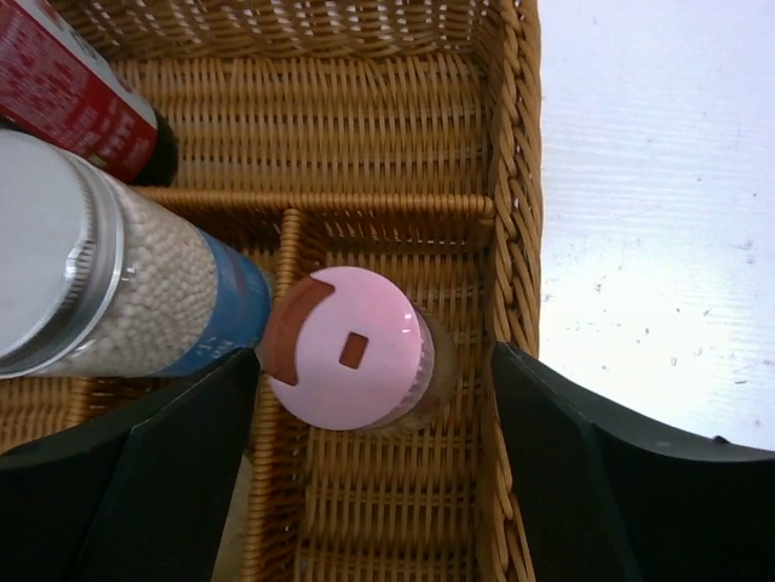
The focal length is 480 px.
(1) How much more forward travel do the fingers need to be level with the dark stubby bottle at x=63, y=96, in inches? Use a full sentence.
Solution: Along where the gripper points, the separation between its tips and the dark stubby bottle at x=63, y=96 is 4.1in.
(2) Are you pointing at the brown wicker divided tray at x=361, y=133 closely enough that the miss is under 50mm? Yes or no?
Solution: yes
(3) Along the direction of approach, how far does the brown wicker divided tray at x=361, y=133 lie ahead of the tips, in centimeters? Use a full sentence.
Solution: The forward distance from the fingertips along the approach axis to the brown wicker divided tray at x=361, y=133 is 15.7cm.
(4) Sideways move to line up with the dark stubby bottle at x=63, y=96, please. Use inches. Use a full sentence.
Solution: Lining my fingers up with the dark stubby bottle at x=63, y=96 takes a sideways move of 5.0in to the left.
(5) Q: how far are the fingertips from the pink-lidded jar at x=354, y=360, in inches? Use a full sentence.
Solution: From the end effector fingertips to the pink-lidded jar at x=354, y=360 it is 0.6in.
